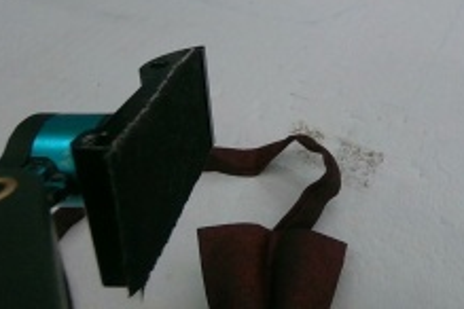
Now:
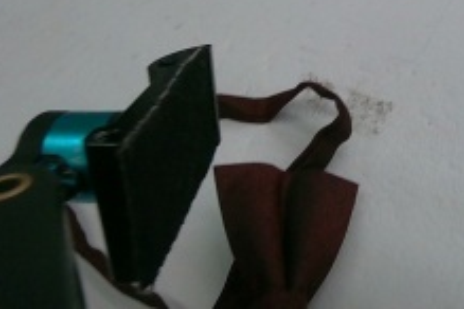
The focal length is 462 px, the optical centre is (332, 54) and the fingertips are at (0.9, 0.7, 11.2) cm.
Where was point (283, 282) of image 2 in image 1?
out of view
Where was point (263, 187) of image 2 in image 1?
[248, 249]
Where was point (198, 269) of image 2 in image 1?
out of view
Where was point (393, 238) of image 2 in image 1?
[382, 301]
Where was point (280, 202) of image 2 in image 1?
[266, 265]
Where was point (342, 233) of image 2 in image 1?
[329, 299]
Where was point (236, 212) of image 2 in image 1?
[219, 279]
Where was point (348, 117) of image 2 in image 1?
[337, 171]
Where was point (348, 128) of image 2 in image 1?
[337, 183]
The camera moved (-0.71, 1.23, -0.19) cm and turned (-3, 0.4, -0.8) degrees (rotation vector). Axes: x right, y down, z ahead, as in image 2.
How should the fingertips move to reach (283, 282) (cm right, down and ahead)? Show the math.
Same point in image 1: out of view, so can't triangulate
Estimated depth: about 15.2 cm
Right of the camera = (x - centre x) * depth / focal length = (283 - 332) * 15.2 / 462 = -1.6 cm
Down from the camera = (y - centre y) * depth / focal length = (282 - 54) * 15.2 / 462 = 7.5 cm
From the fingertips = (right, down, depth) - fingertips = (-1.6, 7.5, 15.2) - (0.9, 0.7, 11.2) = (-2.5, 6.8, 4.0) cm
Between the fingers? no
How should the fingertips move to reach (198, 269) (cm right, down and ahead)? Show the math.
Same point in image 1: out of view, so can't triangulate
Estimated depth: about 17.3 cm
Right of the camera = (x - centre x) * depth / focal length = (198 - 332) * 17.3 / 462 = -5.0 cm
Down from the camera = (y - centre y) * depth / focal length = (269 - 54) * 17.3 / 462 = 8.1 cm
From the fingertips = (right, down, depth) - fingertips = (-5.0, 8.1, 17.3) - (0.9, 0.7, 11.2) = (-5.9, 7.4, 6.1) cm
Between the fingers? no
